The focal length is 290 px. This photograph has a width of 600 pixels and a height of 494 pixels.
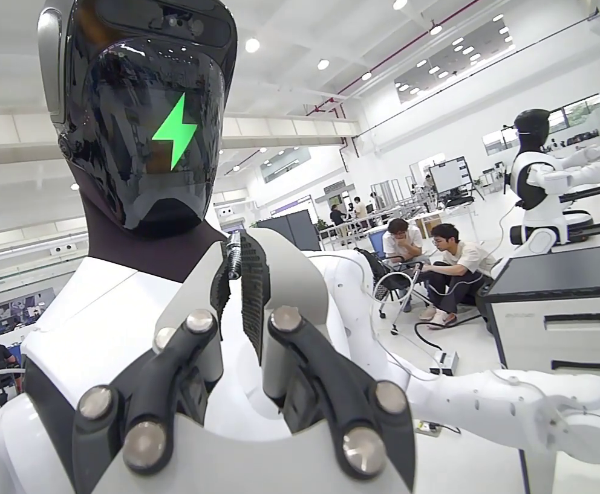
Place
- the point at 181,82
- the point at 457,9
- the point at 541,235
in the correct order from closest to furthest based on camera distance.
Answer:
the point at 181,82, the point at 541,235, the point at 457,9

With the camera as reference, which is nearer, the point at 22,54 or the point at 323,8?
the point at 22,54

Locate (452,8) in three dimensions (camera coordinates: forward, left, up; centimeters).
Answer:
(523.0, -271.6, 424.2)

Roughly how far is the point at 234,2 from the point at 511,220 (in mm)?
4152

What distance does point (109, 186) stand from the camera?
228 millimetres

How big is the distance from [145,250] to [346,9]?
18.610 feet

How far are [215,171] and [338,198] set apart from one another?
6.232 meters

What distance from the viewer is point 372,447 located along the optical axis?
2.26 inches

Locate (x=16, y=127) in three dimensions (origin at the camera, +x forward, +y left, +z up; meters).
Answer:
(3.144, 3.635, 1.560)

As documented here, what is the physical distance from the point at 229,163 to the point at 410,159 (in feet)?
12.557

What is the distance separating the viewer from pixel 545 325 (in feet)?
2.381

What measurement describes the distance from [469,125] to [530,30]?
1.614 m

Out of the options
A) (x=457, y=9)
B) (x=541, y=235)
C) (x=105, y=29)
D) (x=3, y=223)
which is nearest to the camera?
(x=105, y=29)

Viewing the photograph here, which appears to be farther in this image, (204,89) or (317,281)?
(204,89)

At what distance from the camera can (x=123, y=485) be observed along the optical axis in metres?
0.046

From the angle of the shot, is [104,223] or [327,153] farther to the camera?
[327,153]

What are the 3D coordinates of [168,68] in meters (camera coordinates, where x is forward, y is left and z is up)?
(0.217, 0.106, 0.143)

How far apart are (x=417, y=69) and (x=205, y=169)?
7.109 m

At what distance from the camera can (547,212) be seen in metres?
1.538

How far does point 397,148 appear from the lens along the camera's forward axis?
20.520 feet

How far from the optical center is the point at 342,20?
4646mm

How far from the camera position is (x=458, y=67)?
5.468m

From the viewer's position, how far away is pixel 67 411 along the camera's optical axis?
0.540ft
